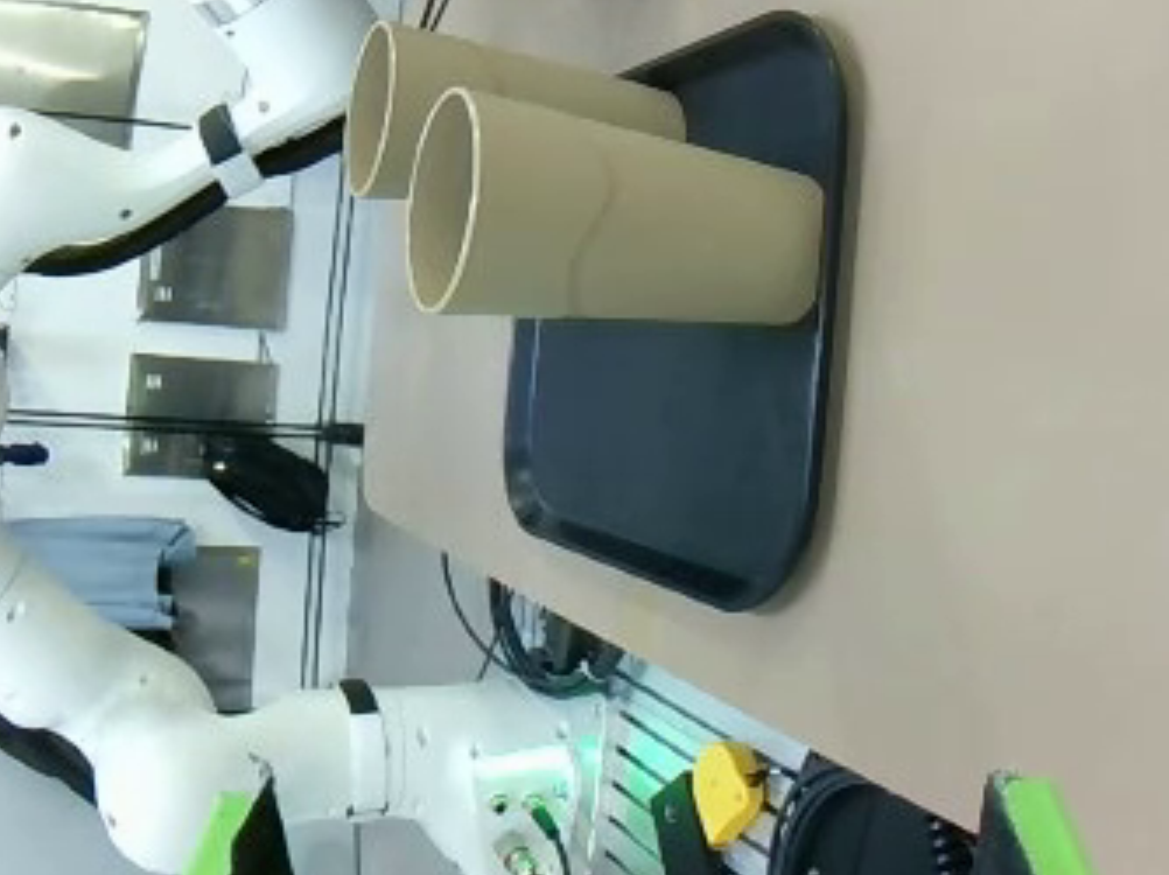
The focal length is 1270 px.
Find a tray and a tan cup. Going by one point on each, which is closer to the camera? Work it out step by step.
Tray: pixel (666, 442), depth ≈ 63.3 cm
Tan cup: pixel (544, 215), depth ≈ 44.4 cm
Comparison: 44.4 < 63.3
Closer: tan cup
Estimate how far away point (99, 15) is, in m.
3.968
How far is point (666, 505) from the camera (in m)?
0.629
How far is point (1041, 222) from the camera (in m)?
0.405
